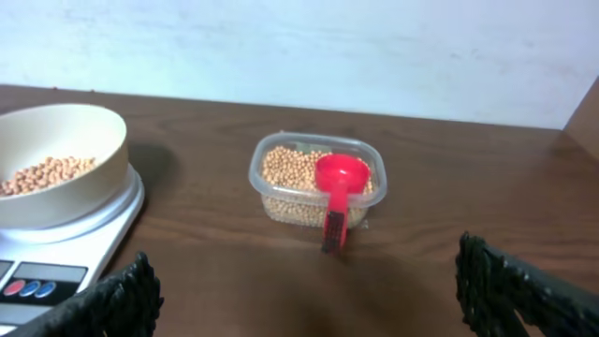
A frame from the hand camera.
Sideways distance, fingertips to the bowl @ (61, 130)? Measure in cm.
29.7 cm left.
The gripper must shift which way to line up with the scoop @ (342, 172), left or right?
Right.
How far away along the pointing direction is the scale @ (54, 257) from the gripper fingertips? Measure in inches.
Around 6.3 in.
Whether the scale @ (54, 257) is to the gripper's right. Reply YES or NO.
NO.
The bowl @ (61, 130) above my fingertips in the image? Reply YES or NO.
YES.
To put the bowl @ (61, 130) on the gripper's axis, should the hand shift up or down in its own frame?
Down.
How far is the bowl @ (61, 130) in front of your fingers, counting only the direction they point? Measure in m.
Around 0.288 m.
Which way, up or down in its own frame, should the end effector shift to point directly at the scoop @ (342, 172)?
Down.
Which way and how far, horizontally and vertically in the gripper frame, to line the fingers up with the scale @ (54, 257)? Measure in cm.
24.1 cm left / 13.4 cm down.
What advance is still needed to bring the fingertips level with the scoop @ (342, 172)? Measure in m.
Around 0.265 m.
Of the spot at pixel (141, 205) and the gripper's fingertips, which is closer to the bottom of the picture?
The gripper's fingertips.
